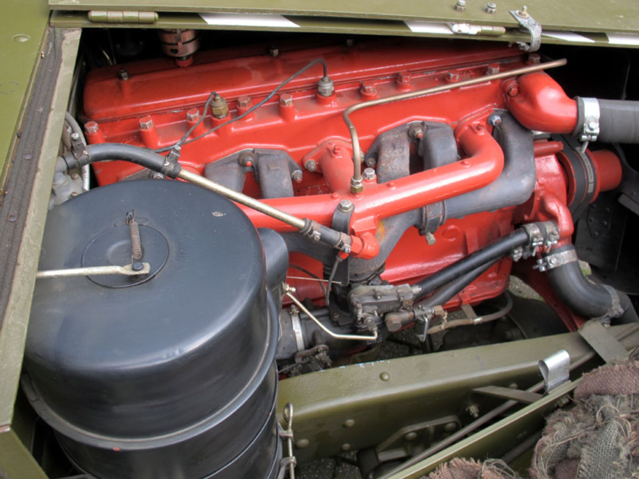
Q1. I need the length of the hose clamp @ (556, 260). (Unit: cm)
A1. Roughly 7 cm.

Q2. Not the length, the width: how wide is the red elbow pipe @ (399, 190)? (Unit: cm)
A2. Roughly 4 cm.

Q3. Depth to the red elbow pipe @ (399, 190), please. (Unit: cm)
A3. Roughly 121 cm.

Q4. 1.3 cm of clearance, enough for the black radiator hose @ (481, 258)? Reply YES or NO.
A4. NO.

